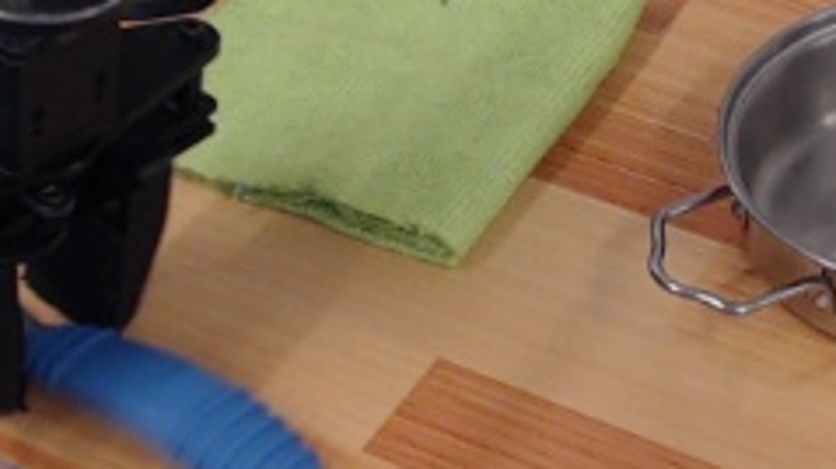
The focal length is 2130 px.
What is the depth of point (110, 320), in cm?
47.8
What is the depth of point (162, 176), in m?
0.456
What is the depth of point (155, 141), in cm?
45.5
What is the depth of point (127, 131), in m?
0.451
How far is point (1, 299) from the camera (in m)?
0.429
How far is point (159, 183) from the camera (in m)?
0.457
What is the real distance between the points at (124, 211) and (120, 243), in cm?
1.0
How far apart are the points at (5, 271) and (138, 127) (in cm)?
4.7
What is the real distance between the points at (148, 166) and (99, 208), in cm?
1.7
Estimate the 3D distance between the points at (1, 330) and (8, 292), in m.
0.010
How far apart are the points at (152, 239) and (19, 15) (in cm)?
9.2
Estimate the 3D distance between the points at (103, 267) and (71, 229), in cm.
1.1
